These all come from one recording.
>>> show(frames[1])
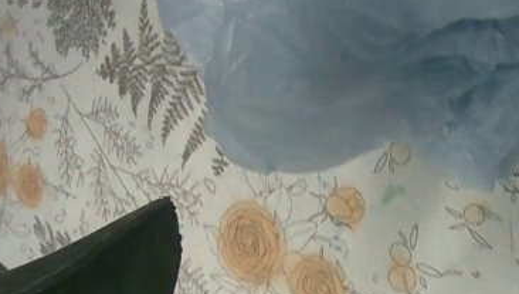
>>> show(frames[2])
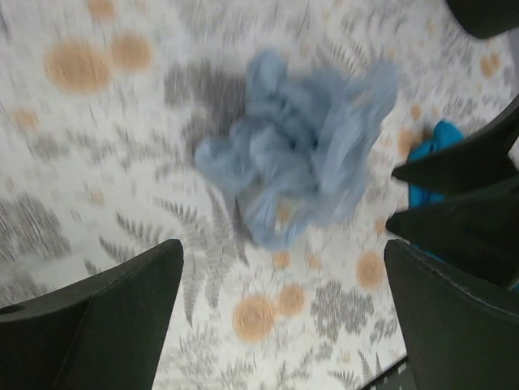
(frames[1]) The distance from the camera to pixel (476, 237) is 22.8 centimeters.
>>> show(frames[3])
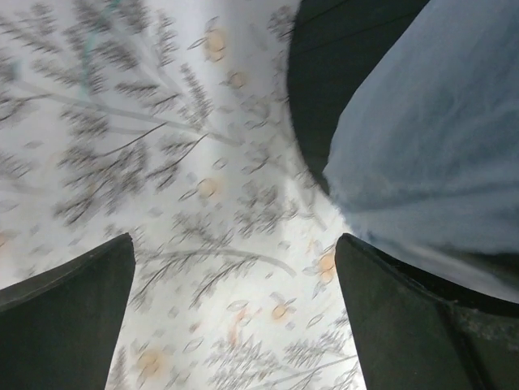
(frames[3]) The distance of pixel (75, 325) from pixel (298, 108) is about 14.4 centimeters.
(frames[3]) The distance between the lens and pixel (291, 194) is 19.8 centimeters.
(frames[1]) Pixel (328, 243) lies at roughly 27.0 centimeters from the camera.
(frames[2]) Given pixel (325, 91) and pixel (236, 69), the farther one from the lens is pixel (236, 69).
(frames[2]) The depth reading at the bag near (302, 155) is 25.8 centimeters.
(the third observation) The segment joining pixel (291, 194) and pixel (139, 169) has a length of 8.4 centimeters.
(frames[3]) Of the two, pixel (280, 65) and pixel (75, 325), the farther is pixel (280, 65).
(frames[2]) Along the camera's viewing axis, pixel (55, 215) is 24.4 centimeters out.
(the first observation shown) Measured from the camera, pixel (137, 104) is 34.1 centimeters away.
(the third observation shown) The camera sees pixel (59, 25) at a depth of 13.2 centimeters.
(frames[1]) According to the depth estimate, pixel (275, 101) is 15.6 centimeters from the camera.
